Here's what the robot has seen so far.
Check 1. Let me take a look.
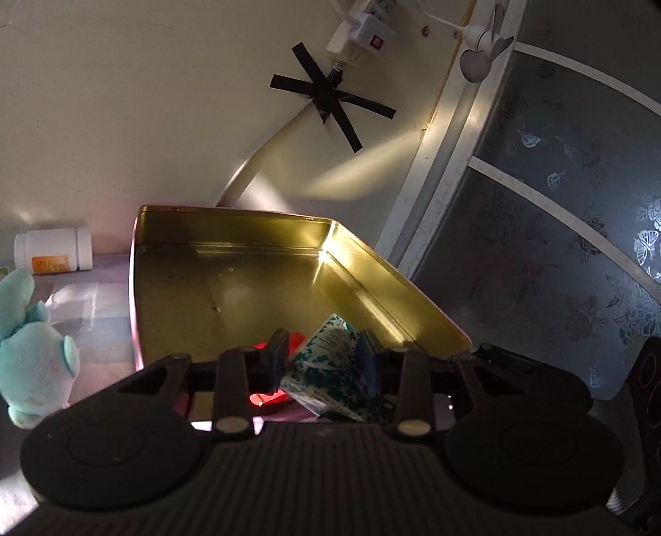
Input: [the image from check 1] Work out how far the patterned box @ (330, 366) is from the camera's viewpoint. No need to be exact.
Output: About 0.13 metres.
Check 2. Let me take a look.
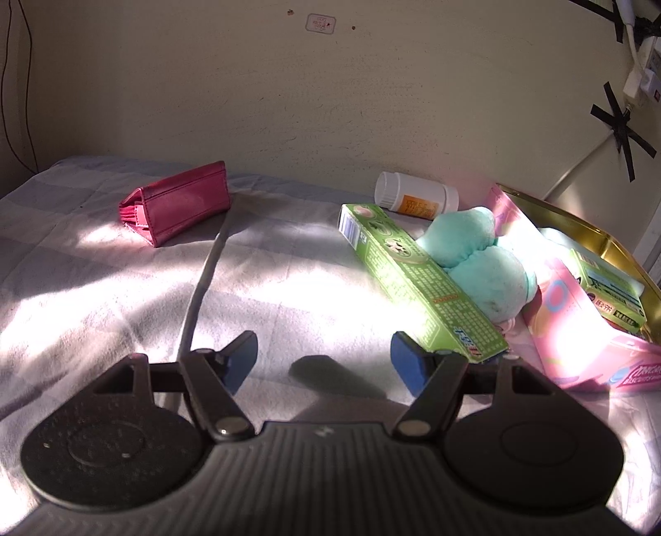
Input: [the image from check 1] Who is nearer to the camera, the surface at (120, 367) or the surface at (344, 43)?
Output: The surface at (120, 367).
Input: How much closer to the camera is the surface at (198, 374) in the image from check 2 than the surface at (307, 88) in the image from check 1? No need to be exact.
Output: 0.28 metres.
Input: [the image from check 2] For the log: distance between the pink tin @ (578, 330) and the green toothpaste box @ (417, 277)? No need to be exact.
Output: About 0.14 metres.
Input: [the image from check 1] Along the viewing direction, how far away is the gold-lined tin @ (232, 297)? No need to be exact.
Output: About 0.35 metres.
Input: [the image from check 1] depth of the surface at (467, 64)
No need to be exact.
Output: About 0.30 metres.
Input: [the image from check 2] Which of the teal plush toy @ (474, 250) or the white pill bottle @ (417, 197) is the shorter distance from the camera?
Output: The teal plush toy.
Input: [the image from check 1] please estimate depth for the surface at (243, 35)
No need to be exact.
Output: About 0.28 metres.
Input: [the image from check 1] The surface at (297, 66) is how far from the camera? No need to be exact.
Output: About 0.34 metres.
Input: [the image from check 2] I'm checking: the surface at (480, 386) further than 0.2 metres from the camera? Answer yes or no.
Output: No.
